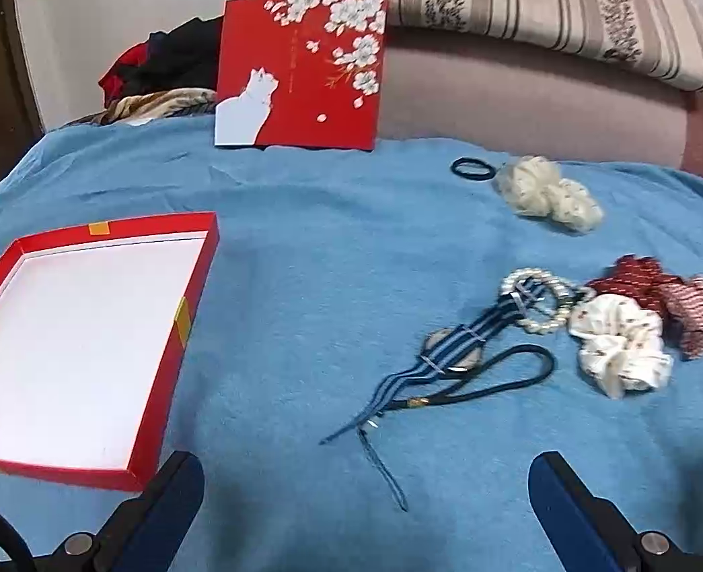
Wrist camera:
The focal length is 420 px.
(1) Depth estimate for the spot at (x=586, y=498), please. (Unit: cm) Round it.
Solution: about 7 centimeters
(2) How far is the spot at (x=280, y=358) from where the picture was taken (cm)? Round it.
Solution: about 27 centimeters
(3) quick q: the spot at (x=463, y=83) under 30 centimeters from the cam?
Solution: no
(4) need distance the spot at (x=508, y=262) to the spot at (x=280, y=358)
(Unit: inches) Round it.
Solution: about 8 inches
